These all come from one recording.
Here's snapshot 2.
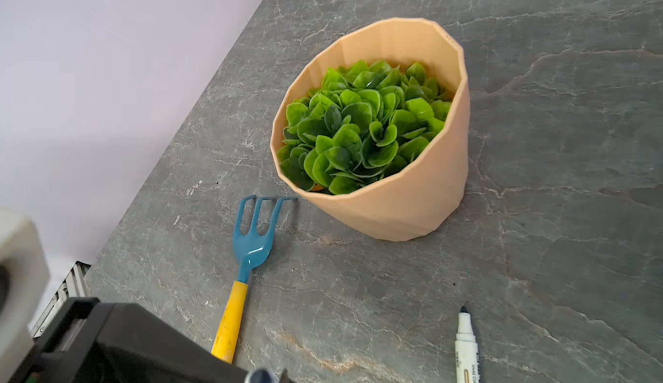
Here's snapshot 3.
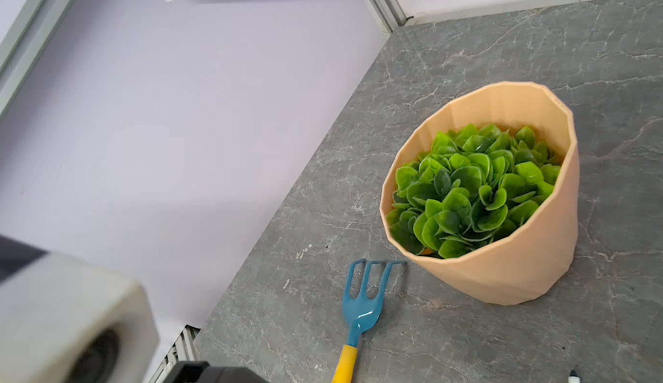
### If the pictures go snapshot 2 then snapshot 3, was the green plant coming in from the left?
yes

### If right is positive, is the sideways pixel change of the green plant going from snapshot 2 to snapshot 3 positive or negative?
positive

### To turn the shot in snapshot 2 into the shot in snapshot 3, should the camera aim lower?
no

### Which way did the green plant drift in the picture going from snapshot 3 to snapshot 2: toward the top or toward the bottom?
toward the top

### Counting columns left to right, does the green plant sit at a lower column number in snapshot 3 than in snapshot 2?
no

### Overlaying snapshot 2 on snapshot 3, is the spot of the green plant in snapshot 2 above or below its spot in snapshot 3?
above

